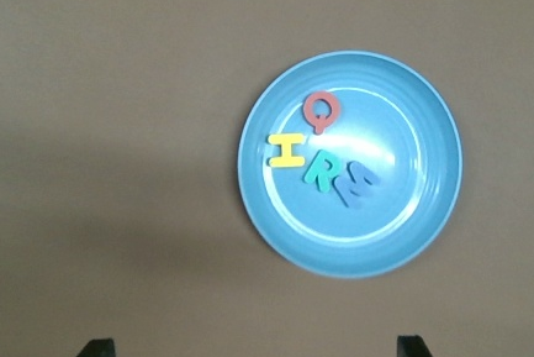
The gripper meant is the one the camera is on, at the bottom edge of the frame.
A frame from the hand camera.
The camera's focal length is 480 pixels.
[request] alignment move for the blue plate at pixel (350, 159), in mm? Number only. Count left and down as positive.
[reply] [-69, -36]
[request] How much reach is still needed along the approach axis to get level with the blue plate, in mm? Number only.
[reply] 271
